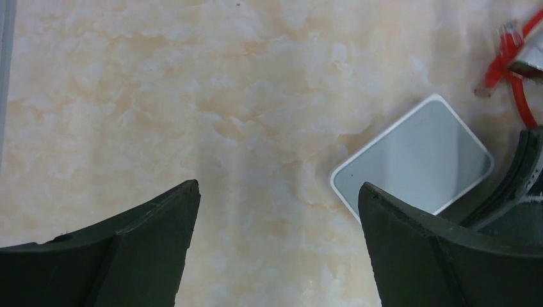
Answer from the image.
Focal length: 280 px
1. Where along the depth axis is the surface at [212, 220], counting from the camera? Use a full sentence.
The distance between the lens and the surface at [212, 220] is 0.23 m.
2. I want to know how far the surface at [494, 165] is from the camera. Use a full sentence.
Seen from the camera, the surface at [494, 165] lies at a depth of 0.22 m.
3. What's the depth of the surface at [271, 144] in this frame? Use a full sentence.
Along the camera's viewing axis, the surface at [271, 144] is 0.23 m out.
